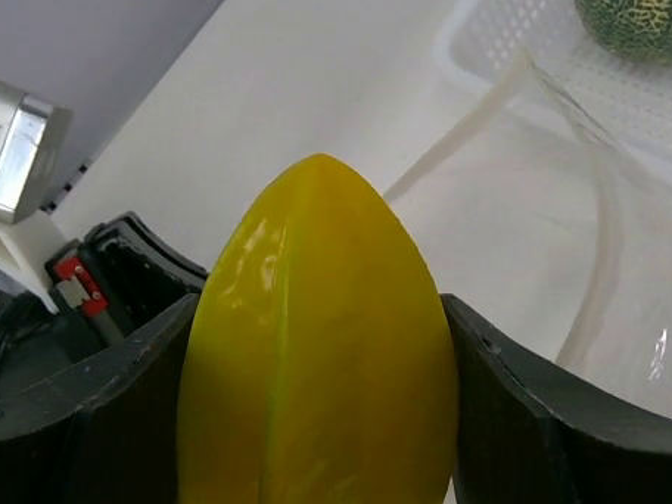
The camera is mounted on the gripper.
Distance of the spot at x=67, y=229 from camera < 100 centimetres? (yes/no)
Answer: yes
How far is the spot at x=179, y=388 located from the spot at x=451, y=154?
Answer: approximately 40.6 centimetres
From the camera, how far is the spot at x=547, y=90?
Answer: approximately 44.6 centimetres
